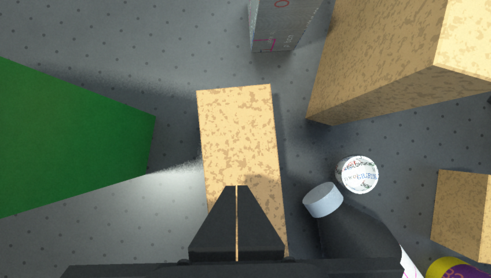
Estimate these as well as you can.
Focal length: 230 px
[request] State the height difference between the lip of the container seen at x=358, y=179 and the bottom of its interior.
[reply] 1.5 centimeters.
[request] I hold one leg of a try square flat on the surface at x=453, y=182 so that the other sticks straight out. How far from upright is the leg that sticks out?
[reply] 90°.
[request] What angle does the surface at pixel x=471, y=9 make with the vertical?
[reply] 90°.
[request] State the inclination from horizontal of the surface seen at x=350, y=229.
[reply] 26°.
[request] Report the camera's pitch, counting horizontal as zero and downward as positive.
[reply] 87°.
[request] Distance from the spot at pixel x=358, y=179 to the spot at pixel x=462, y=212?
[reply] 8.4 centimeters.
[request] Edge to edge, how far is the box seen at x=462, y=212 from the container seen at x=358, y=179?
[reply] 7.0 centimeters.
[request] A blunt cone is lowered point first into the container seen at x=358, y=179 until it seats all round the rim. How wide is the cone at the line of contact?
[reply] 2.9 centimeters.
